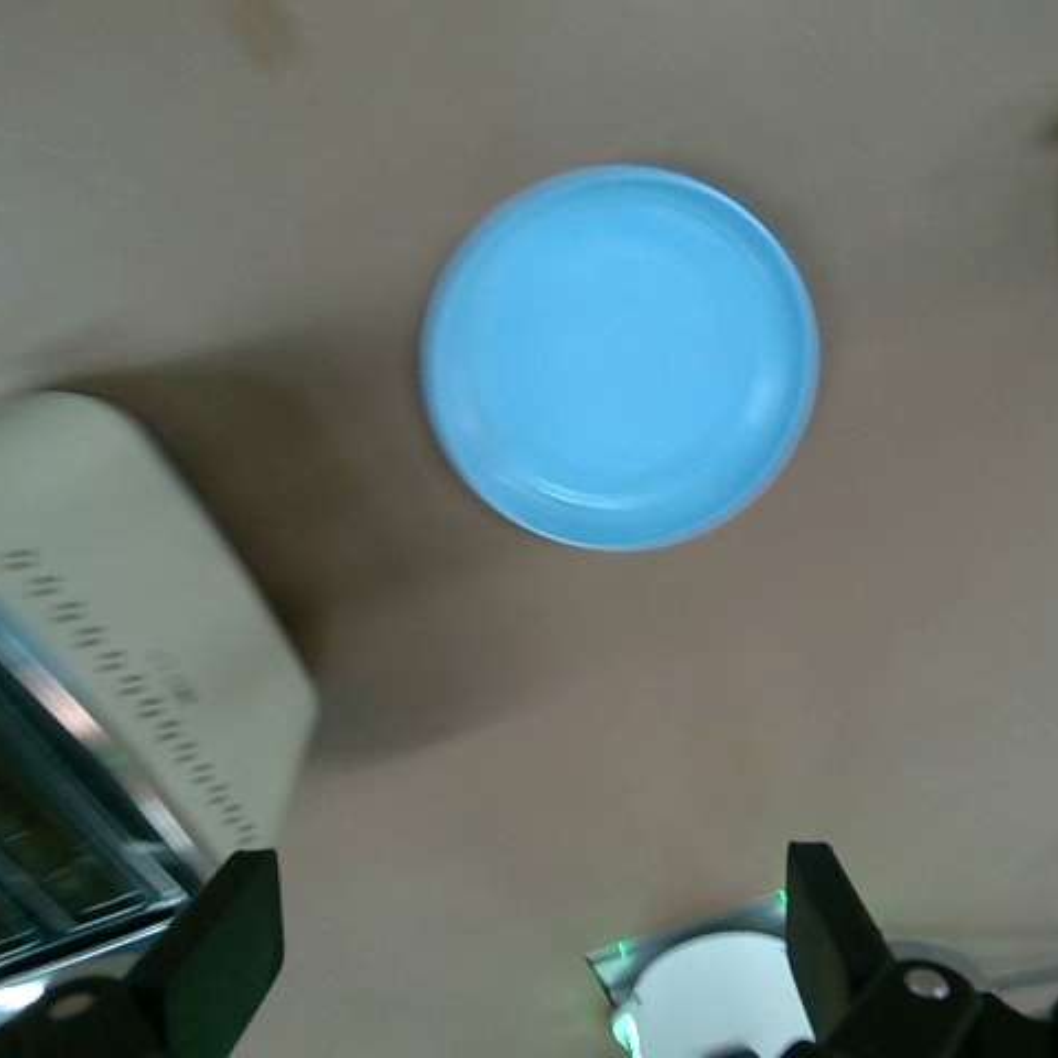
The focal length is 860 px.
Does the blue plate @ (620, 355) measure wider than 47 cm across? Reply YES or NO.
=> NO
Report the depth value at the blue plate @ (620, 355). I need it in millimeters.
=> 450 mm
